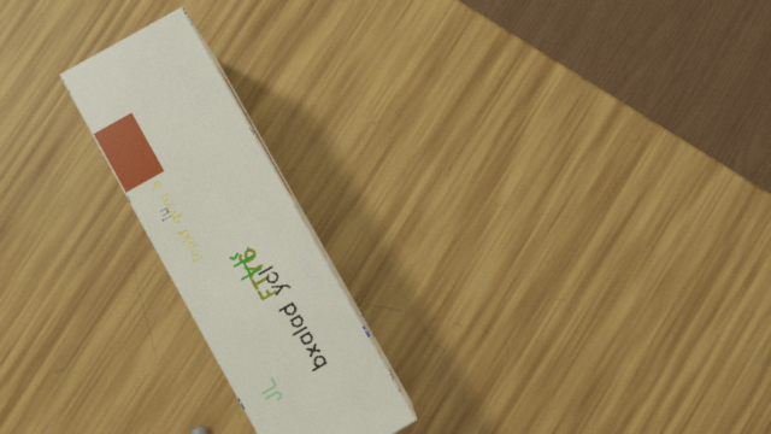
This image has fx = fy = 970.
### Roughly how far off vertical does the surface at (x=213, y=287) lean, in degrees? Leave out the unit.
90

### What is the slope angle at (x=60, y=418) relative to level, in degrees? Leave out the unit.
0

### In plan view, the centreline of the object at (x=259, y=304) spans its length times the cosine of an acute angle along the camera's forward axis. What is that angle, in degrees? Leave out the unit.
31

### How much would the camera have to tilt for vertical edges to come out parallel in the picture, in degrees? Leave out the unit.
84

